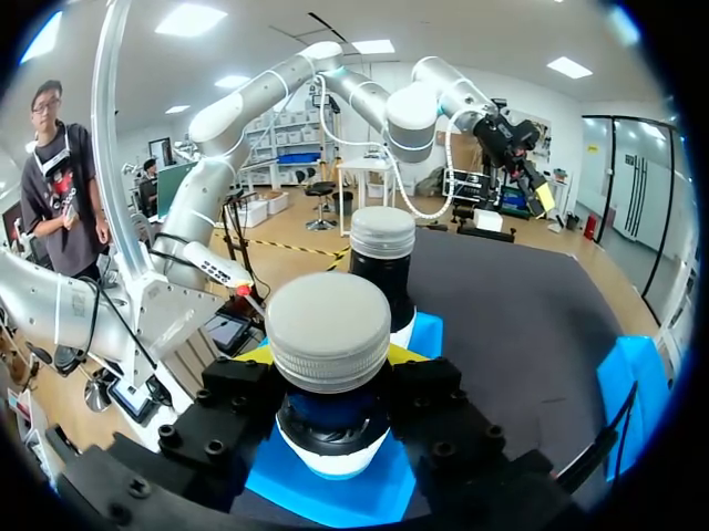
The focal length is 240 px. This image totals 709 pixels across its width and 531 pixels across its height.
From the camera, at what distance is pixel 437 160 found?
363.5cm

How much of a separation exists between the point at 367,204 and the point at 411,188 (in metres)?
1.400

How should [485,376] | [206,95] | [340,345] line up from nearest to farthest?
1. [340,345]
2. [485,376]
3. [206,95]

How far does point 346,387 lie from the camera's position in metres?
0.069

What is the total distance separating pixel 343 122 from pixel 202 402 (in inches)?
178.75

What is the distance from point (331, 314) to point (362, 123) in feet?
14.462

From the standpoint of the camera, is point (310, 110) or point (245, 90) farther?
point (310, 110)

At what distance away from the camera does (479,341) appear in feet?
0.952

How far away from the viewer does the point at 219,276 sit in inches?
16.57

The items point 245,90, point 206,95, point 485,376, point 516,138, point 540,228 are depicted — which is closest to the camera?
point 485,376

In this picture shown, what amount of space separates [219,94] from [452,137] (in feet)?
15.715

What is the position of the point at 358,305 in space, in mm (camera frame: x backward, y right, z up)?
(-75, 5, -15)

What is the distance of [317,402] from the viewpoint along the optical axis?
0.075 m

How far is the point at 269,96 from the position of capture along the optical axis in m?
0.447

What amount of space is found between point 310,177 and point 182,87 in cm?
344.3

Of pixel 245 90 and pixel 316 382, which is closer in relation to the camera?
pixel 316 382

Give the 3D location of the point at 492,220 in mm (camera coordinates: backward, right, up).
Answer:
(-2081, 1584, 406)

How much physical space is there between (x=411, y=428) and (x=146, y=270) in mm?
435

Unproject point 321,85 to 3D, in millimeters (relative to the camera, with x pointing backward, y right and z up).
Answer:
(-539, -58, 501)

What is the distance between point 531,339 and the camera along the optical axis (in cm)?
27.1

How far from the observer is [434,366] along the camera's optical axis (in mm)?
78

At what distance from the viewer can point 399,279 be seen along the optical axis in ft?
0.467
